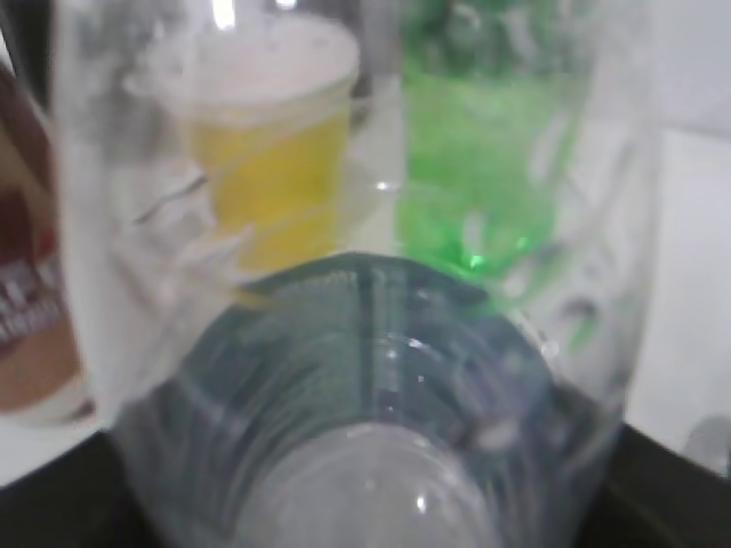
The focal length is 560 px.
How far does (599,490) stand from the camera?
6.4 cm

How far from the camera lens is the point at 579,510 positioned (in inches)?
2.54

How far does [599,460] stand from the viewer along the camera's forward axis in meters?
0.07

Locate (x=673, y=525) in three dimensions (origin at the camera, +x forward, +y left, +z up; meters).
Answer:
(0.056, -0.030, -0.027)

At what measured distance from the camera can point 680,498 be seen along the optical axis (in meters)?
0.06

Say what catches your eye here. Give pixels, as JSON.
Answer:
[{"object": "cestbon", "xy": [367, 376]}]

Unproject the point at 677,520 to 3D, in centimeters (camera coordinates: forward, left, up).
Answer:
(5.8, -3.2, -2.7)

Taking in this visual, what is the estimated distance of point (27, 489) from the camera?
0.219ft

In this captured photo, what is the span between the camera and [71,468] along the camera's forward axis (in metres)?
0.07

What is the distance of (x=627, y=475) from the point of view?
2.67 inches

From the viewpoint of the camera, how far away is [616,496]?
63 millimetres
